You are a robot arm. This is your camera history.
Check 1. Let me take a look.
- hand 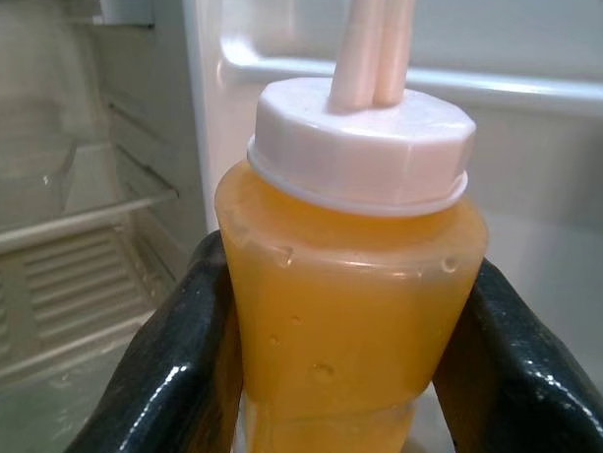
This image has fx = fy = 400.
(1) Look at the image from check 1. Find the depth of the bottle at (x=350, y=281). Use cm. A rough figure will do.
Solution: Approximately 6 centimetres.
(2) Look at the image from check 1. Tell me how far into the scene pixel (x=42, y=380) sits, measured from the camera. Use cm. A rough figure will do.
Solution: Approximately 46 centimetres.
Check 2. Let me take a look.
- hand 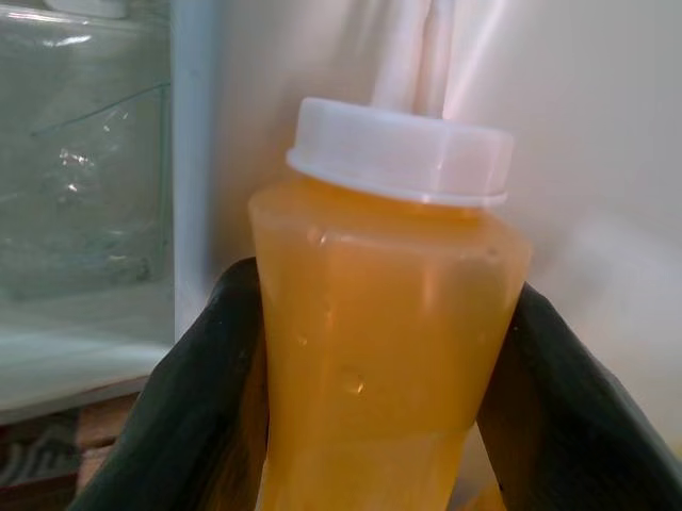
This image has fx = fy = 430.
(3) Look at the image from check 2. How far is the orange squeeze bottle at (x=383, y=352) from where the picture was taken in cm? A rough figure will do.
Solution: Approximately 6 centimetres.
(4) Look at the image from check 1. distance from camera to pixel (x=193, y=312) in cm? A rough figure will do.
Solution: Approximately 6 centimetres.
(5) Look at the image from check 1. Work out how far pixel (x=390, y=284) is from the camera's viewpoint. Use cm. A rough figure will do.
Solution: Approximately 6 centimetres.
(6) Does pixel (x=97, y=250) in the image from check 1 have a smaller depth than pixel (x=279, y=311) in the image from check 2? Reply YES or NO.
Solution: NO.
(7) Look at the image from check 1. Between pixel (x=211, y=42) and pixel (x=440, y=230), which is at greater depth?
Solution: Pixel (x=211, y=42).
